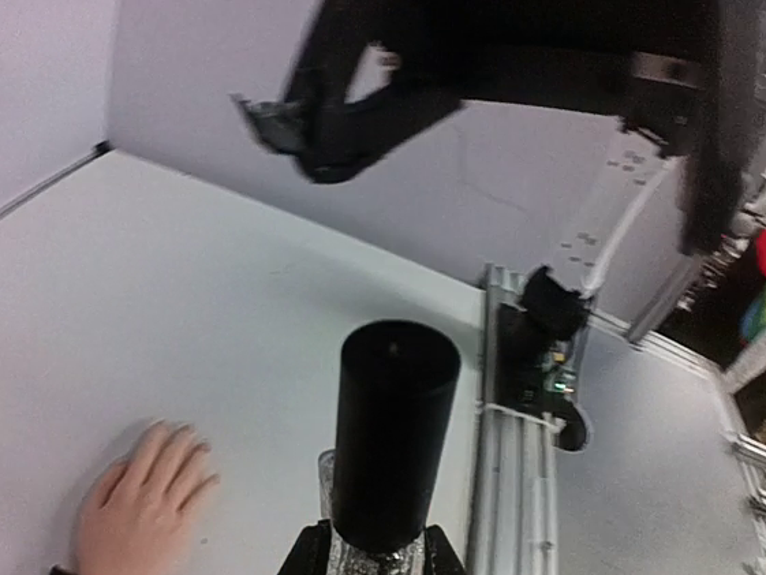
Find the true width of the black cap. about 1.4 cm
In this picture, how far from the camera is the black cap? about 5.7 cm
